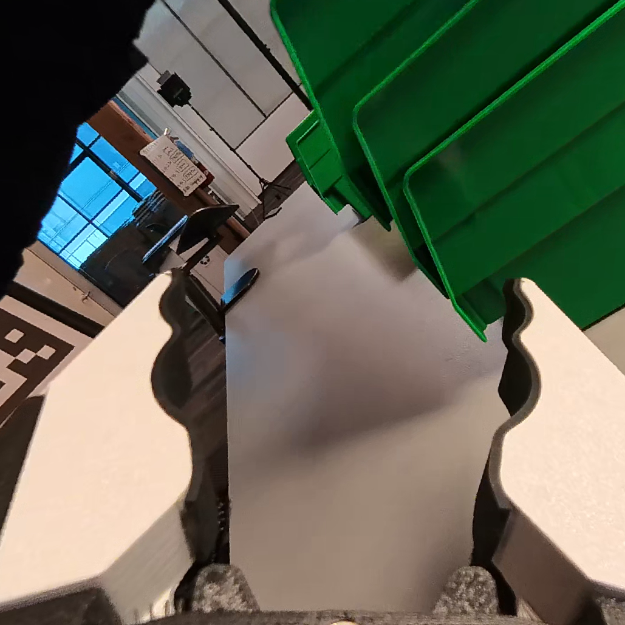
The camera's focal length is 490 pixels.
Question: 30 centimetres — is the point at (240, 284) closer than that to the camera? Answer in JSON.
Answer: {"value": false}

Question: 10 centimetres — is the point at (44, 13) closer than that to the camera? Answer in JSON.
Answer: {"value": false}

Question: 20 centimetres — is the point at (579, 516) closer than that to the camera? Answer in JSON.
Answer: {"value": true}

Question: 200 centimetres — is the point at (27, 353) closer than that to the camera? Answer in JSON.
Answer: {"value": true}

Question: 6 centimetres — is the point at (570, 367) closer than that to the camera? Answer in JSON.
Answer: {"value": false}

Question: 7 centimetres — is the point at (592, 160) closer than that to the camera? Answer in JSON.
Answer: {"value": false}

